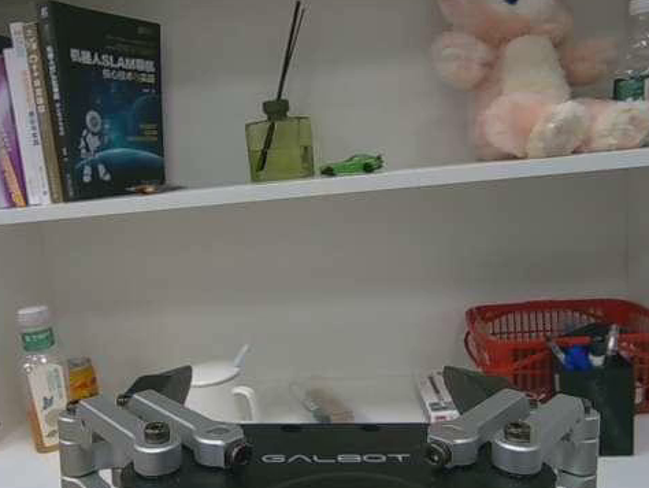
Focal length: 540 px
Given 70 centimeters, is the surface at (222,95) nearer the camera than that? Yes.
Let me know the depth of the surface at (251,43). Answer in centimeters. That's 32.7 centimeters.
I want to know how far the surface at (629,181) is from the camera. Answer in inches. The surface at (629,181) sits about 12.9 inches away.
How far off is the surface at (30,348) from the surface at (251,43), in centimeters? The distance is about 21.8 centimeters.
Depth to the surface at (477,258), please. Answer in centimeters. About 34.2 centimeters from the camera.
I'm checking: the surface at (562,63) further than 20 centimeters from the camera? Yes.
